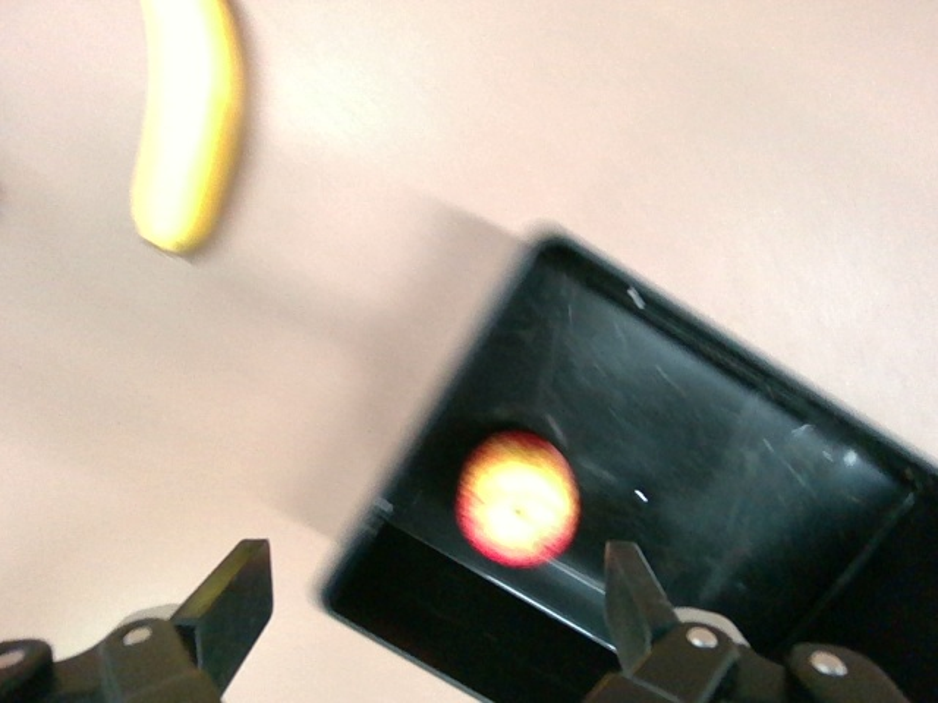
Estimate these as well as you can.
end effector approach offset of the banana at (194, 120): 178 millimeters
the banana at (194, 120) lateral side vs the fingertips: left
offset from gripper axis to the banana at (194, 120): left: 151 millimeters, up: 184 millimeters
